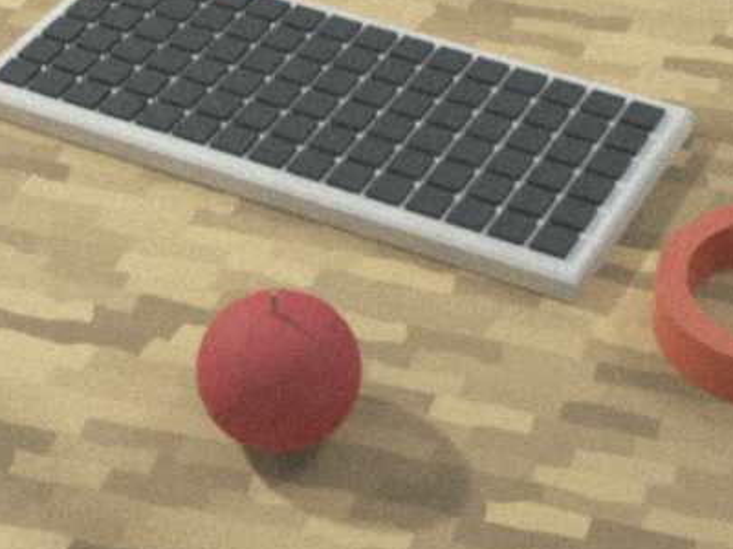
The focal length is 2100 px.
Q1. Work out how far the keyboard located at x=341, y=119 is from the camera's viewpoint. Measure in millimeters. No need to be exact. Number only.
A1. 922

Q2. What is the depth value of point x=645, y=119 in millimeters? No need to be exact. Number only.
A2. 917

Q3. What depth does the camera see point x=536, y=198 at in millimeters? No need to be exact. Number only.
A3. 877

